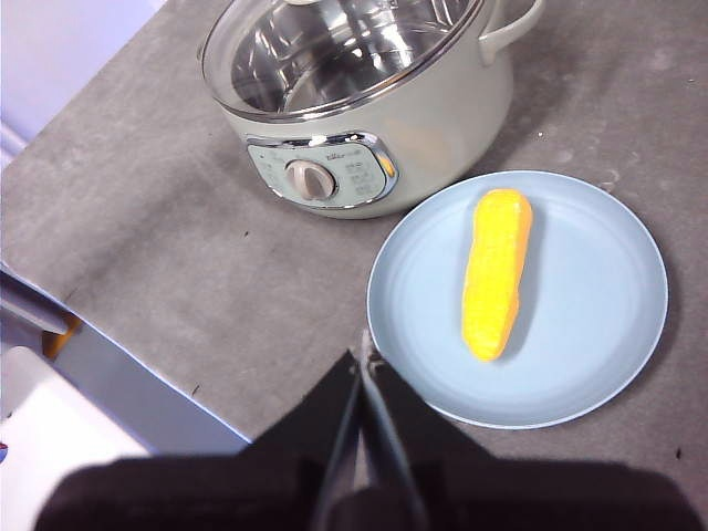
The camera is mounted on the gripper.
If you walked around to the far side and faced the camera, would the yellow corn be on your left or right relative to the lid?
left

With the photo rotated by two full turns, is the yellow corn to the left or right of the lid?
right

